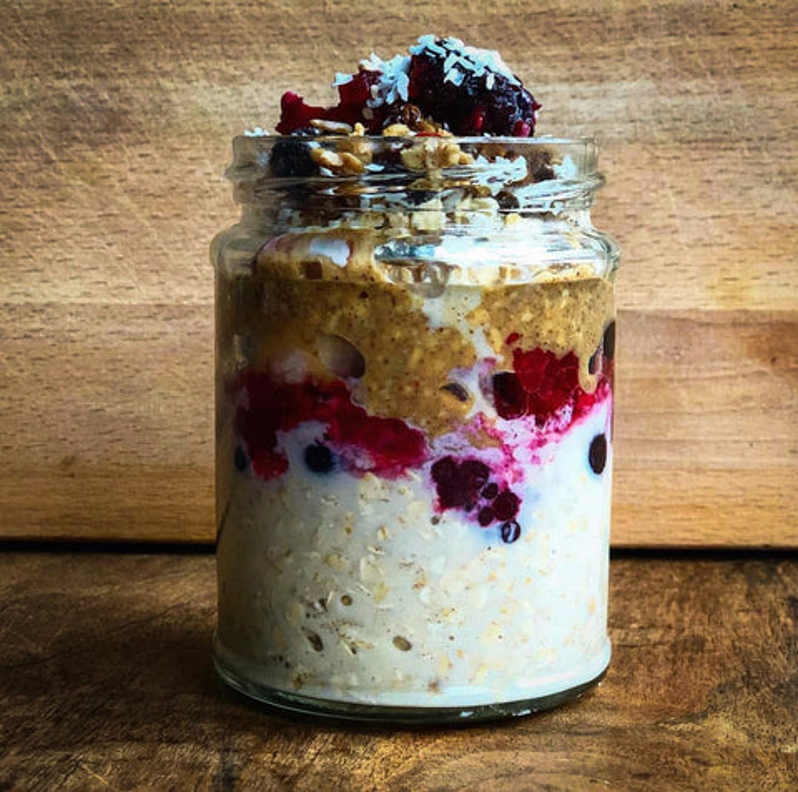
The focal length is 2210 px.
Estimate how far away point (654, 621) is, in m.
0.484
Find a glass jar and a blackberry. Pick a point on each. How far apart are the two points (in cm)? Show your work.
Glass jar: at (416, 425), depth: about 40.1 cm
Blackberry: at (469, 94), depth: about 40.9 cm
Offset across the image: about 6.2 cm
Depth offset = 40.9 - 40.1 = 0.8 cm
Total distance = sqrt(offset across the image^2 + depth offset^2) = sqrt(6.2^2 + 0.8^2) = 6.3 cm
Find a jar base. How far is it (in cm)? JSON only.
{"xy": [398, 712], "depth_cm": 40.7}
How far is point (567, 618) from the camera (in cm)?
42.1
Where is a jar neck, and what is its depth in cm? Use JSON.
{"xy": [413, 175], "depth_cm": 39.7}
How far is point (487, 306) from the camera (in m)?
0.401
